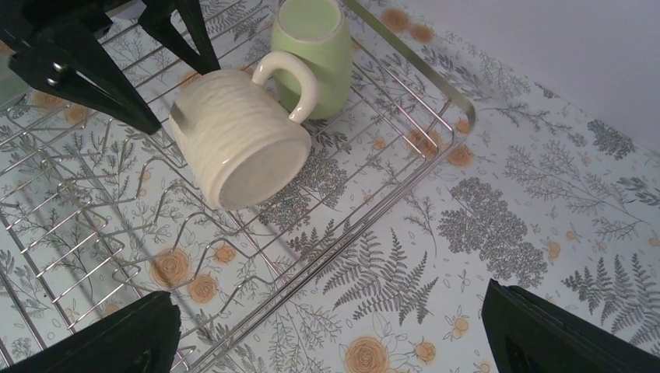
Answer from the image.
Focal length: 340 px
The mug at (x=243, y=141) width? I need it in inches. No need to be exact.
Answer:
My estimate is 5in.
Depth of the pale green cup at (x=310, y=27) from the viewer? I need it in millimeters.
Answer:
Somewhere near 276mm.
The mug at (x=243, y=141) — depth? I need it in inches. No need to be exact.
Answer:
Depth: 10in.
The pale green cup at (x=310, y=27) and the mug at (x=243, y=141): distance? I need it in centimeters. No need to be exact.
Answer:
roughly 12cm
